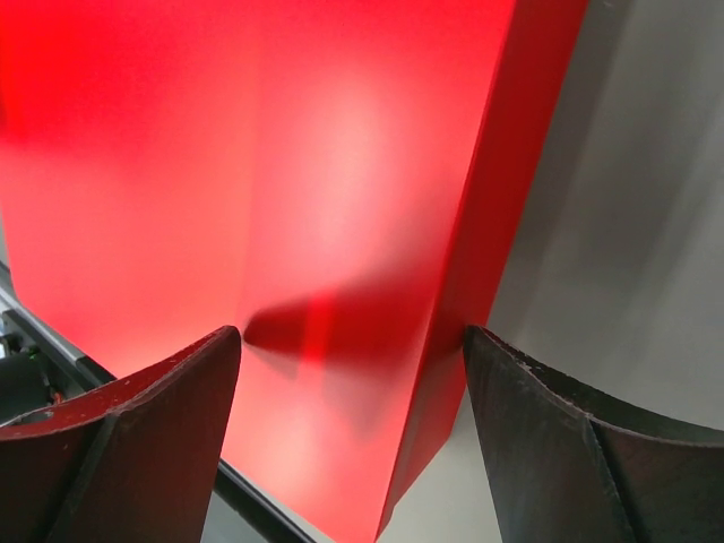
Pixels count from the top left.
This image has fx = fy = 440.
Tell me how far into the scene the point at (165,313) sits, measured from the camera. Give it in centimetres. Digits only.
16.9
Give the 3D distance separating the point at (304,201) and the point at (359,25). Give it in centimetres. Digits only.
4.5
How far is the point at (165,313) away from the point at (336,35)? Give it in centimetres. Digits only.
11.8
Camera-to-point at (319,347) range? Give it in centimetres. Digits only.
13.2
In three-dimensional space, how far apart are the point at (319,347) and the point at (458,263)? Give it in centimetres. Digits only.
4.9
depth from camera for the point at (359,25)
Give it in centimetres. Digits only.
10.3
